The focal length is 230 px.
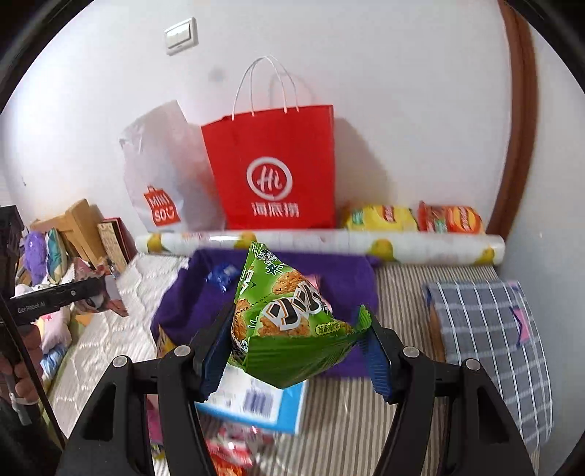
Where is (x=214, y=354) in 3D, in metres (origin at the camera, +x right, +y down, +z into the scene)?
(-0.032, 0.041, 0.076)

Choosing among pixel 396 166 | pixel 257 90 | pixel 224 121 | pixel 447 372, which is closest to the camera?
pixel 447 372

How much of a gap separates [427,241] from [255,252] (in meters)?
0.359

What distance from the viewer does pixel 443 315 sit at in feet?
0.870

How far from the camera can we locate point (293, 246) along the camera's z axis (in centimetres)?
40.4

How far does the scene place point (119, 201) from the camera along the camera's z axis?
622 millimetres

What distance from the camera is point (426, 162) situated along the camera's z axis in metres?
0.422

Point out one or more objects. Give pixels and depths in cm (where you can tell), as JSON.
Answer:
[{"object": "white MINISO bag", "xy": [160, 175], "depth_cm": 36.9}, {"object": "blue-and-white box", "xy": [255, 402], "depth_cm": 19.2}, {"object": "red paper bag", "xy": [274, 164], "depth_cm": 36.4}, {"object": "green snack packet", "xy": [281, 322], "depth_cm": 8.8}, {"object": "folded checked cloth", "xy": [486, 329]}, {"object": "rolled lemon-print mat", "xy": [329, 241], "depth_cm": 39.3}]

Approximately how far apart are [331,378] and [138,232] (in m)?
0.825

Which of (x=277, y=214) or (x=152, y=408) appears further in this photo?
(x=277, y=214)

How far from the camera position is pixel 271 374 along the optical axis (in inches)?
3.43

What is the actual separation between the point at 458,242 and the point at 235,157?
0.446 m

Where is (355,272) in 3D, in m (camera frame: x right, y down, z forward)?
(0.099, 0.040, 0.375)

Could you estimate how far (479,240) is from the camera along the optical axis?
13.54 inches

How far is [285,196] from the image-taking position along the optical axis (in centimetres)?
40.3

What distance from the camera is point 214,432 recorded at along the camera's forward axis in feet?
0.665

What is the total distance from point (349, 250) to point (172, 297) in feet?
1.055

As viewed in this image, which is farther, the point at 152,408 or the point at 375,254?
the point at 375,254
